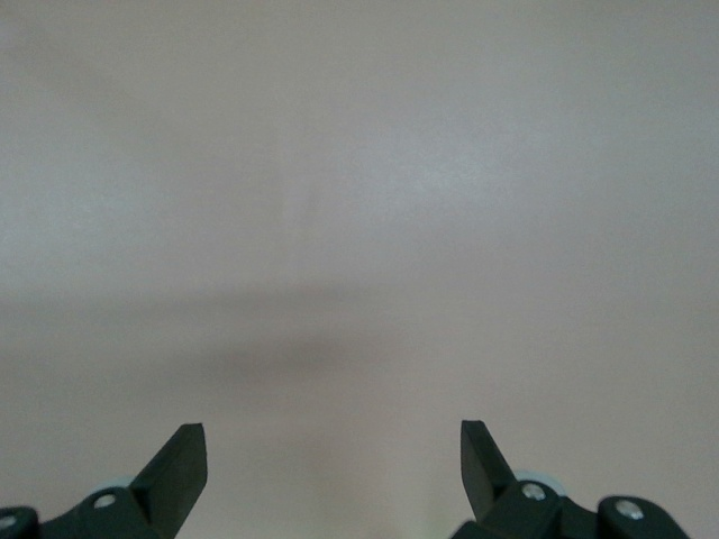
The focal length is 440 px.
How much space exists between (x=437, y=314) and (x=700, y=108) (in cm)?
46.4

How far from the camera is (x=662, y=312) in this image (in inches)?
25.01

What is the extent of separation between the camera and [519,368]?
652mm

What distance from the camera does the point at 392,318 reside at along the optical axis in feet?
2.128

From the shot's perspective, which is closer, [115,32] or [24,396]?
[115,32]

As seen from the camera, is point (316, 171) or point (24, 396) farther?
point (24, 396)

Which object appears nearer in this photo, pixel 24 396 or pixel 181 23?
pixel 181 23

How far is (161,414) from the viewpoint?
0.678m

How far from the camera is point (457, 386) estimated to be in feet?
2.158

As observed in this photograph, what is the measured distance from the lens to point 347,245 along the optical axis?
638 millimetres

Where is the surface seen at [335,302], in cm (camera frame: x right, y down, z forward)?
(-4.0, 4.7, 64.9)

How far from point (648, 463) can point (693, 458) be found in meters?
0.067

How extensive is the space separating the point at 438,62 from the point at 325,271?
335mm

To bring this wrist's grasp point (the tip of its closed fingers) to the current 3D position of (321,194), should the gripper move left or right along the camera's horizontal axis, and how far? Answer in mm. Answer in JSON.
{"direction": "left", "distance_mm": 48}

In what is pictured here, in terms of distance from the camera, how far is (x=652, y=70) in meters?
0.595

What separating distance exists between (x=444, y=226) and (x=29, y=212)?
2.029 ft

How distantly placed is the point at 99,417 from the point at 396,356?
18.86 inches

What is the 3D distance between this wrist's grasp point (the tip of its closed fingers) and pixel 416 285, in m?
0.488

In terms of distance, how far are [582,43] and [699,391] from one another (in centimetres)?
53.9

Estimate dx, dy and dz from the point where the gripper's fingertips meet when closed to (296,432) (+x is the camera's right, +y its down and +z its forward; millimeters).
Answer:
(-92, 192, 510)

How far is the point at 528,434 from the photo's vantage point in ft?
2.176

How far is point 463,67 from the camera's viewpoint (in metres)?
0.603

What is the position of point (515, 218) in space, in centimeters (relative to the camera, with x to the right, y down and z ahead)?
(22.0, -7.6, 62.5)

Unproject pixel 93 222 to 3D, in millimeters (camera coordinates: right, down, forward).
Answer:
(-402, -72, 645)

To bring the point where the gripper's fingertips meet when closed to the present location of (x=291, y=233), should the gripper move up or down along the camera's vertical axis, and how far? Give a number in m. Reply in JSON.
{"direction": "up", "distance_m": 0.116}
